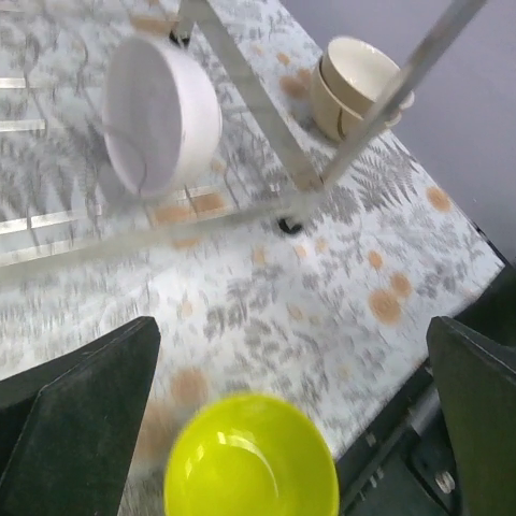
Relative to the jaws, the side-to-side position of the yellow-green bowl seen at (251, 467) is 3 cm left.
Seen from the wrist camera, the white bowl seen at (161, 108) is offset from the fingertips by 9 cm left.
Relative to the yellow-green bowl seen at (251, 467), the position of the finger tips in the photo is higher.
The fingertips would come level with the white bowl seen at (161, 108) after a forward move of 20 cm.
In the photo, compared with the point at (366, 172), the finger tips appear lower.
